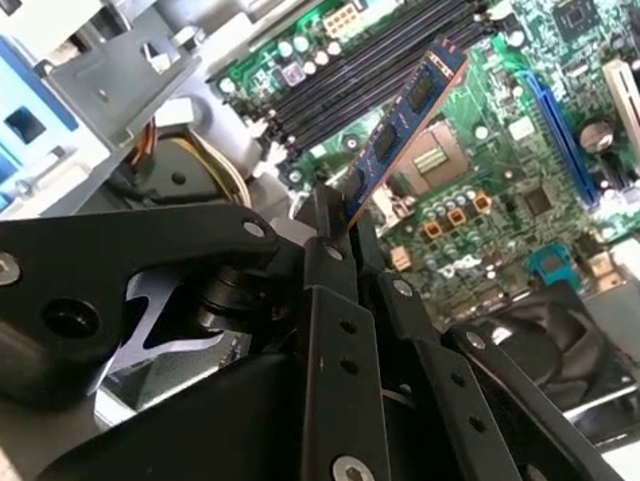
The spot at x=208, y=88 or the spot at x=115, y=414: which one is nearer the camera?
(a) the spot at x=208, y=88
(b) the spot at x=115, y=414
(b) the spot at x=115, y=414
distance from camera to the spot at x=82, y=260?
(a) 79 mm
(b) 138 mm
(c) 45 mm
(a) 79 mm
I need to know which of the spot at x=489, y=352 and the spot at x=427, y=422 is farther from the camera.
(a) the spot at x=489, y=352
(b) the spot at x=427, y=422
(a) the spot at x=489, y=352
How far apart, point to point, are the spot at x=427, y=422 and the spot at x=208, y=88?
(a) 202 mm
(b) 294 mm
(b) 294 mm
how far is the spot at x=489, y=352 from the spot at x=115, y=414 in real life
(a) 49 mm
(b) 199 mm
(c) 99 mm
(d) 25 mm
(b) 199 mm
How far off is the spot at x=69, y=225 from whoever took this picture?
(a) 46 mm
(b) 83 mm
(b) 83 mm
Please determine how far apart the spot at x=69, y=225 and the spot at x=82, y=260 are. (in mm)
8 mm
